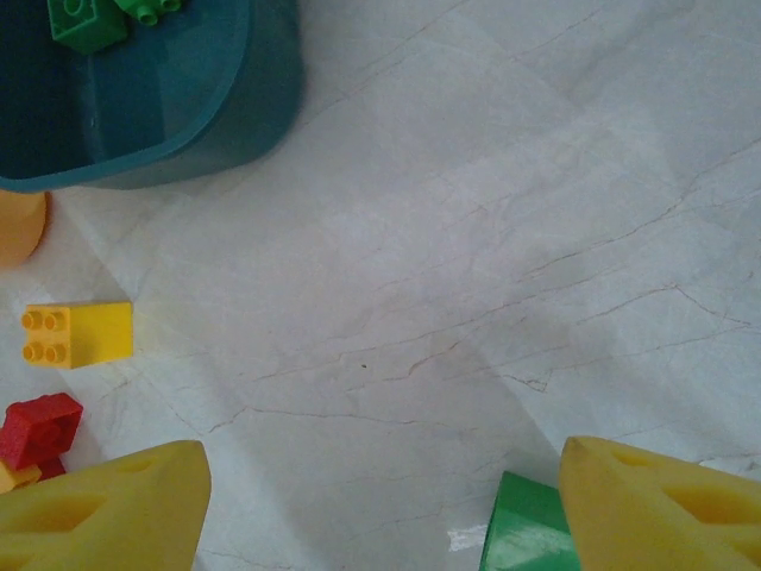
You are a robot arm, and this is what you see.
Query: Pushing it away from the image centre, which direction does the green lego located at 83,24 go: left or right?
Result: Left.
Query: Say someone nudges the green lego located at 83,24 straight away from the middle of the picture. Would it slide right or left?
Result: Left.
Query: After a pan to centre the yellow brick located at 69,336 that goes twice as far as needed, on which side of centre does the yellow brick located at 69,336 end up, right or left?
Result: Right.
